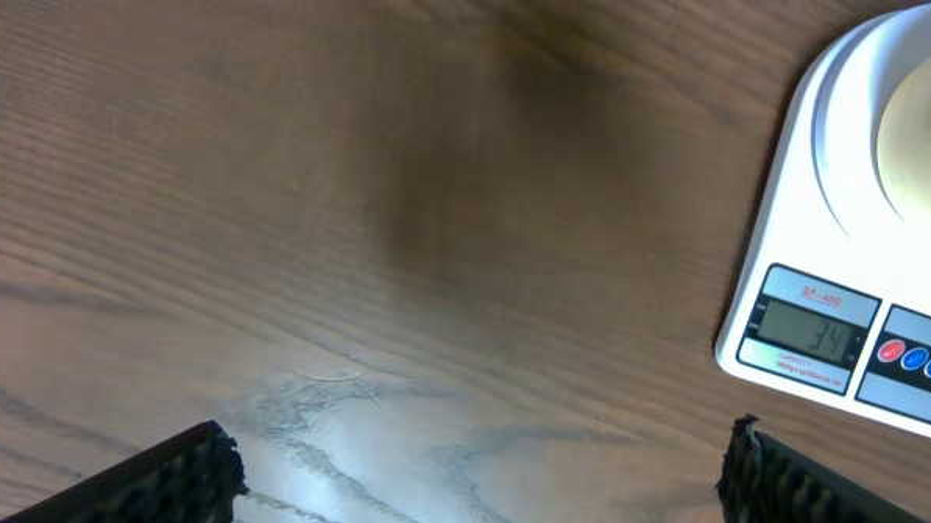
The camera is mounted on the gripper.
Question: Distance from the jaw tips to the pale yellow bowl at pixel (919,177) along the approach axis? Use a full sentence.
Answer: Counting only the direction the gripper points, the pale yellow bowl at pixel (919,177) is ahead of the jaw tips by 156 mm.

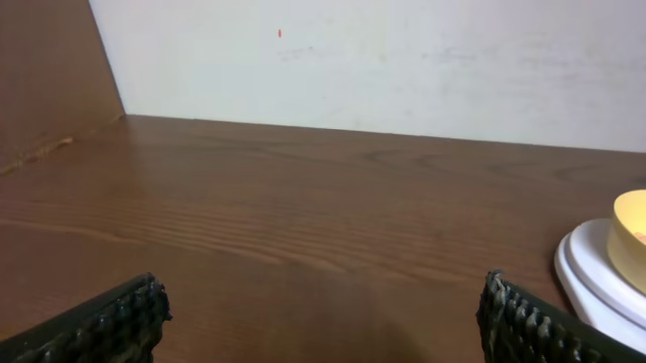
Question: Distance from the jaw tips to the pale yellow bowl at pixel (627,236) along the approach axis? Use a full sentence.
Answer: Counting only the direction the gripper points, the pale yellow bowl at pixel (627,236) is ahead of the jaw tips by 138 mm.

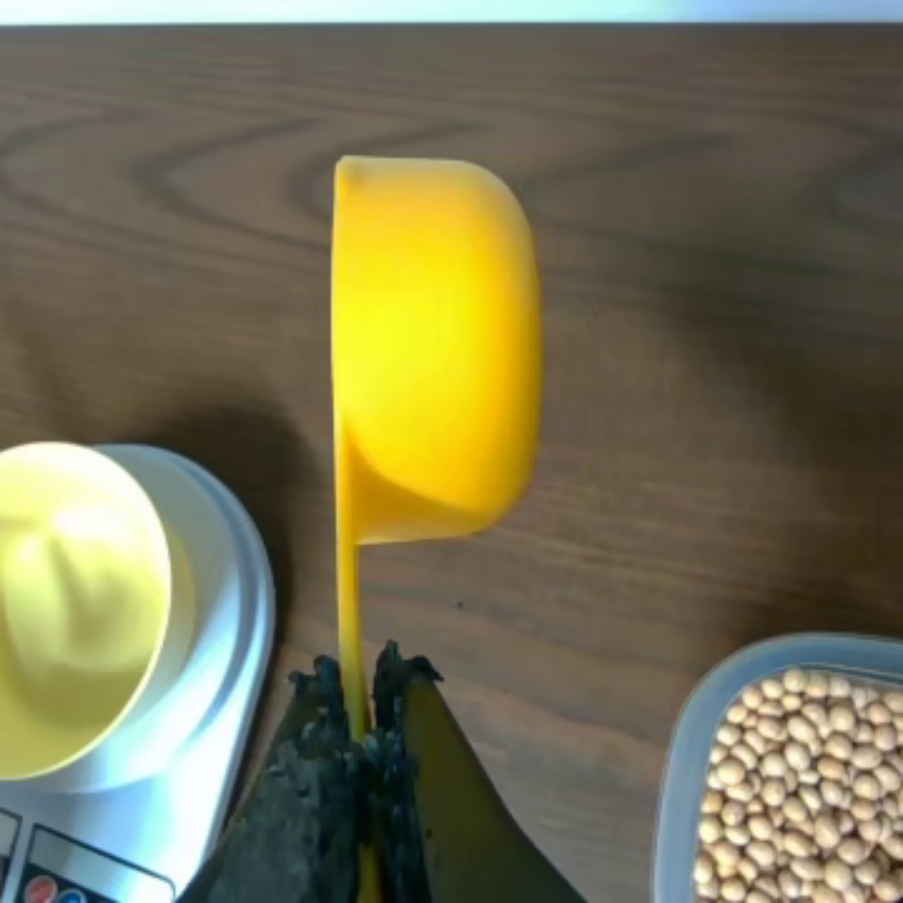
Question: Distance from the jaw tips to the white scale at pixel (89,836) along the approach axis? Use a full sentence.
Answer: Counting only the direction the gripper points, the white scale at pixel (89,836) is ahead of the jaw tips by 154 mm.

